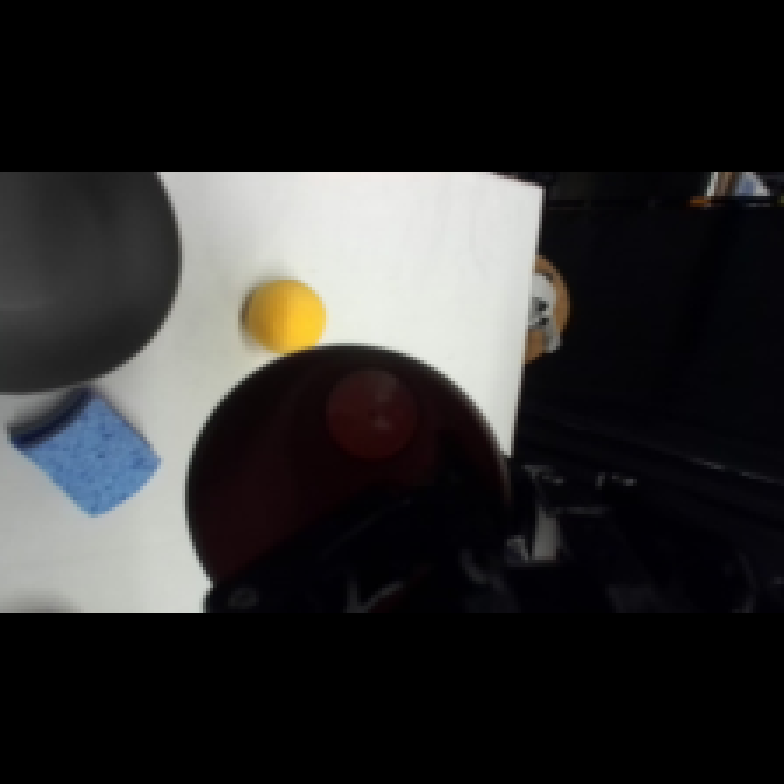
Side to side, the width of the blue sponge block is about 73 mm.
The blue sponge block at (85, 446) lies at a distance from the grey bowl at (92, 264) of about 125 mm.
